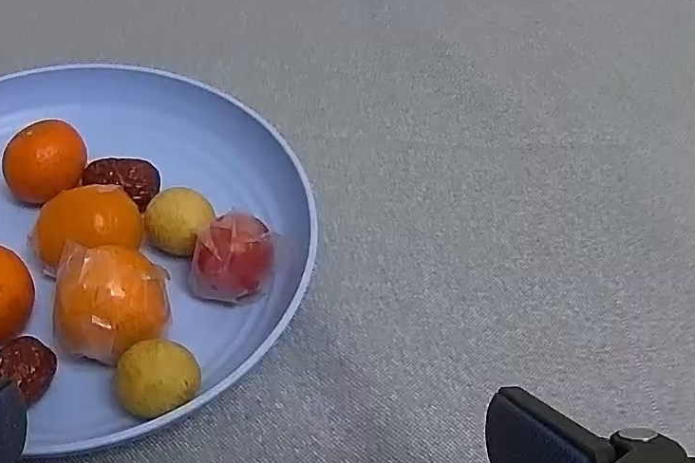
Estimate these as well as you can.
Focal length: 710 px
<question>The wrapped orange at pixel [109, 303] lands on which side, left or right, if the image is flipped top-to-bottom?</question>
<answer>left</answer>
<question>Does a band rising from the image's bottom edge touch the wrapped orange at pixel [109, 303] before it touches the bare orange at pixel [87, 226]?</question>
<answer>yes</answer>
